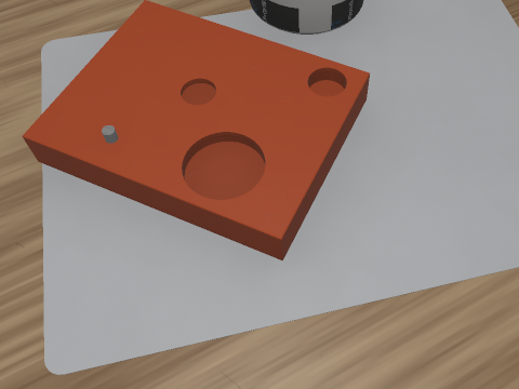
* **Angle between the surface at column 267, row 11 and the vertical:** 0°
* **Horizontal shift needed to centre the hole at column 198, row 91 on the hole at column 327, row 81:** 6.8 centimetres
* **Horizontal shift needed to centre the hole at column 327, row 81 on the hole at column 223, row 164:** 7.4 centimetres
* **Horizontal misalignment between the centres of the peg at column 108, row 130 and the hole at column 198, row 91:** 5.0 centimetres
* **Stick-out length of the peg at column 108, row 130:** 0.6 centimetres
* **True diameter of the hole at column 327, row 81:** 2.1 centimetres
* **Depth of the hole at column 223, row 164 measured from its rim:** 0.8 centimetres
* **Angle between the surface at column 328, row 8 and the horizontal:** 90°
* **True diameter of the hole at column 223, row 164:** 4.0 centimetres
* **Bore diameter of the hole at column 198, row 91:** 1.9 centimetres
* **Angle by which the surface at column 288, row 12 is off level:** 90°
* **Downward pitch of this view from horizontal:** 57°
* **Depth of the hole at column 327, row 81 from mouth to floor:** 1.0 centimetres
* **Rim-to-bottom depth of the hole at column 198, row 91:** 0.3 centimetres
